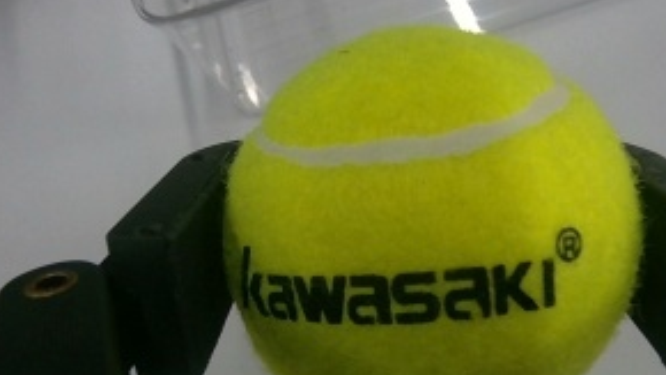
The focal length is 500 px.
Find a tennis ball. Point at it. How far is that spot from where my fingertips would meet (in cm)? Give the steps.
Where the fingertips would meet: at (419, 212), depth ~ 11.2 cm
Tennis ball: at (432, 231), depth ~ 6.5 cm
Forward = object depth - fingertip depth = 6.5 - 11.2 = -4.7 cm
Right of the fingertips ~ -0.2 cm
Down from the fingertips ~ 0.0 cm
Total distance = sqrt(forward**2 + right**2 + down**2) = sqrt((-4.7)**2 + (-0.2)**2 + 0.0**2) = 4.7 cm
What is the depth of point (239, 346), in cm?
19.4
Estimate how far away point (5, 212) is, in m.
0.222
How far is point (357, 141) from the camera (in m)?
0.069
